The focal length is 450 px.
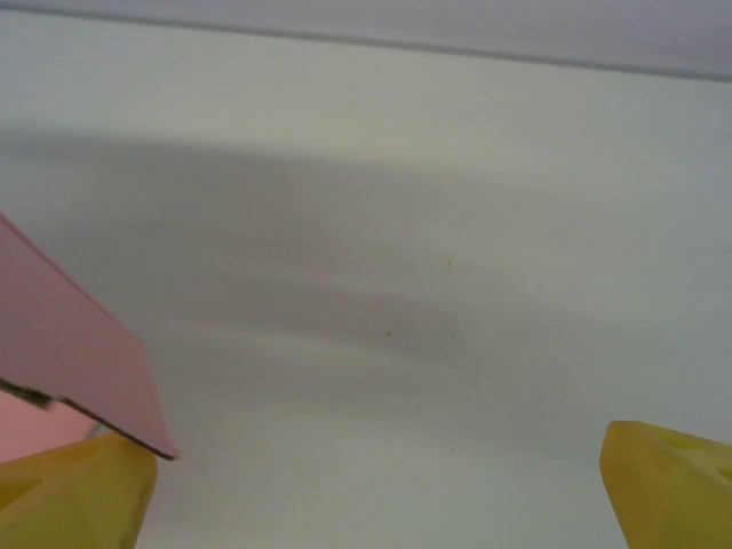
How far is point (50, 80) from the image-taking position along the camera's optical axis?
44.1 centimetres

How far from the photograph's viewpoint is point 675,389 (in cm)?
28.5

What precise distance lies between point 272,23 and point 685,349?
0.50 meters

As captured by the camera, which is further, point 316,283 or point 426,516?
point 316,283

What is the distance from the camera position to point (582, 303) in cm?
31.7

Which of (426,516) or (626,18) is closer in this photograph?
(426,516)

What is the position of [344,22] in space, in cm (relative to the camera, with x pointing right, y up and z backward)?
(-2.6, 27.4, -48.2)

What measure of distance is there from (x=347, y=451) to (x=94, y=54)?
0.48 m

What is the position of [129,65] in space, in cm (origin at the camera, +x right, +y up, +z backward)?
(-24.4, 21.3, -45.3)

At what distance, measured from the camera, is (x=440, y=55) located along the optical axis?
459 mm

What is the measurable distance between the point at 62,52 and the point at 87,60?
0.03 meters

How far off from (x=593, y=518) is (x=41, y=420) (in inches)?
13.11

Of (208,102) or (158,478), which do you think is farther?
(208,102)

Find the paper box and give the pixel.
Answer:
(63, 355)

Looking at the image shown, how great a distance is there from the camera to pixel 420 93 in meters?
0.43

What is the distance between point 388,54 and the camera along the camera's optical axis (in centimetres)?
46.1

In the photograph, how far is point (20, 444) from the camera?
267 mm

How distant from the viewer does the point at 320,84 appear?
437 millimetres
